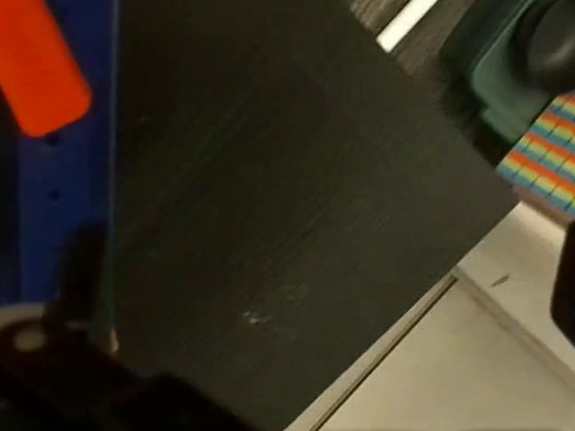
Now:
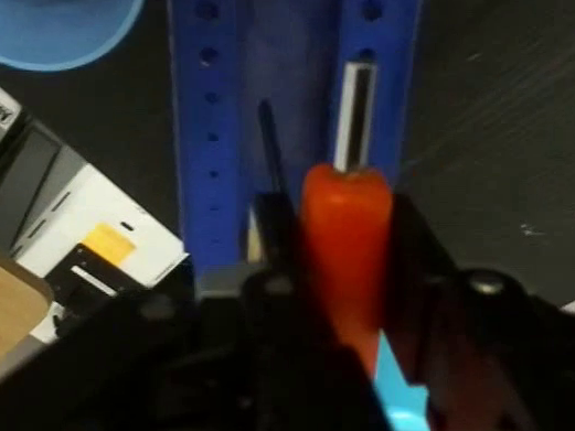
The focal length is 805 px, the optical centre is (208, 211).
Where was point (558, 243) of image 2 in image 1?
[289, 324]
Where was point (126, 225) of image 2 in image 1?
out of view
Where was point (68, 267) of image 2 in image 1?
out of view
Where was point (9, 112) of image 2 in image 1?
out of view
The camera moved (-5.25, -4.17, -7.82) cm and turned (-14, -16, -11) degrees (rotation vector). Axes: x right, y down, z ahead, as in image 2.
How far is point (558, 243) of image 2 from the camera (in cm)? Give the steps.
In image 1: (289, 324)
Lens distortion: small
Corrected for the turn = (289, 324) rotated by (14, 16, 11) degrees = (522, 164)
Disparity in y = 164 - 243 = -79 px
Pixels from centre = 164 - 211 = -47 px
Depth = (focal length * move down - pixels from centre * move ahead) / disparity = (805 * (-4.17) - (-47) * (-7.82)) / (-79) = (-3356.85 - 367.54) / (-79) = -3724.39 / (-79) = 47.1 cm
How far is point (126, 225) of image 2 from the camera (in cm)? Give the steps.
In image 1: out of view, so can't triangulate
Depth by eye ≈ 120.6 cm
